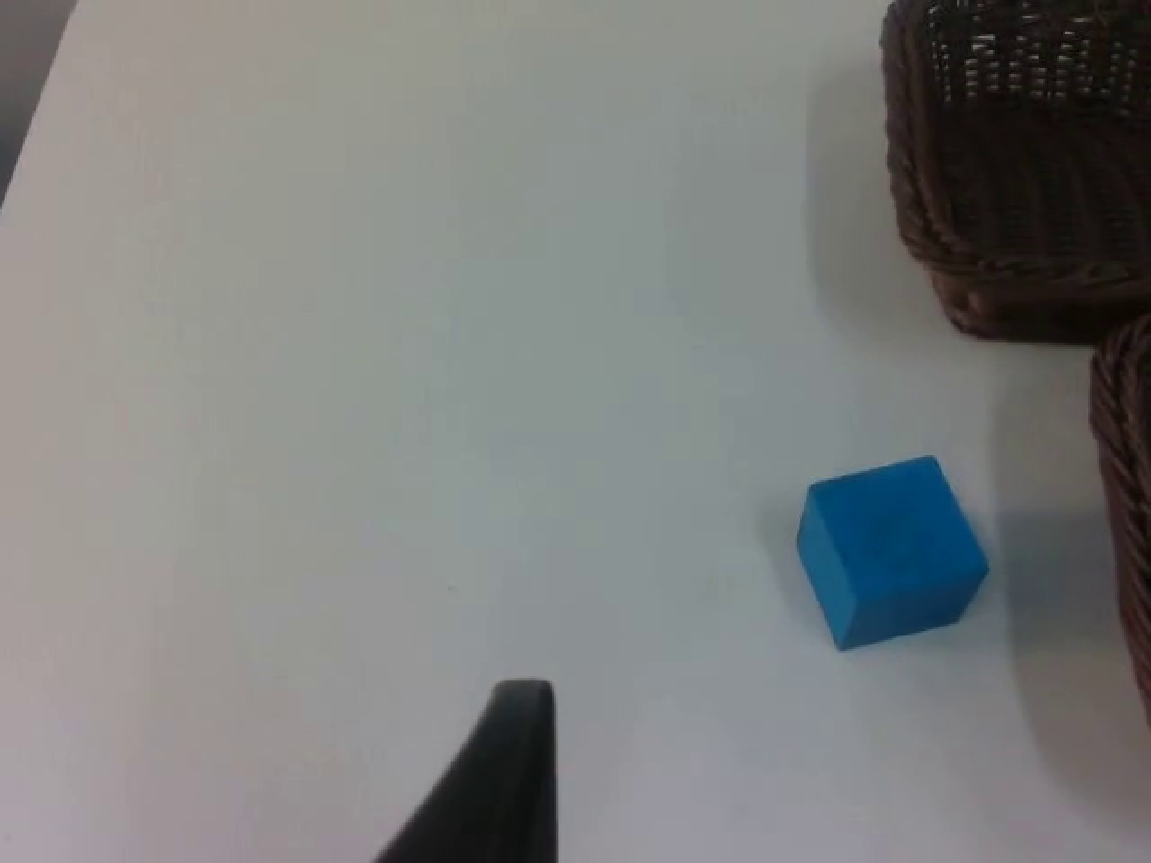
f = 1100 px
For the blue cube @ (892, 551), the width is sixty-six millimetres.
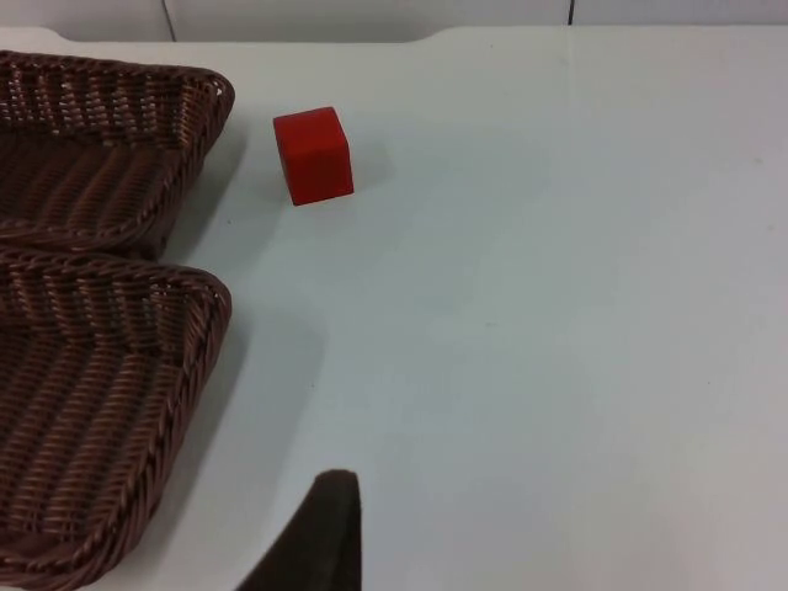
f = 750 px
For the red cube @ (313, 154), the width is fifty-one millimetres.
